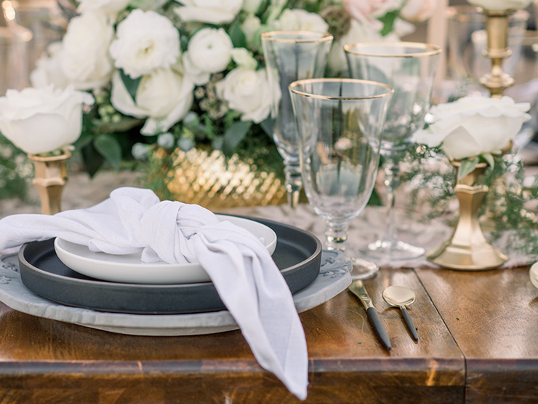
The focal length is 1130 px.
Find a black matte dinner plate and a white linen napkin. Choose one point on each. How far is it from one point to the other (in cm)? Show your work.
Black matte dinner plate: pixel (158, 296), depth ≈ 90.7 cm
White linen napkin: pixel (183, 245), depth ≈ 94.4 cm
Gap across the image ≈ 4.3 cm
Depth gap = 94.4 - 90.7 = 3.7 cm
Straight-line distance = √(gap across the image² + depth gap²) = √(4.3² + 3.7²) = 5.7 cm
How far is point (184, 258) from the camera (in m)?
0.943
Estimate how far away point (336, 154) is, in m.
1.020
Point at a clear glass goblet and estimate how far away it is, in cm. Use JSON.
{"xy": [398, 119], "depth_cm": 115.8}
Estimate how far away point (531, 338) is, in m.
0.956
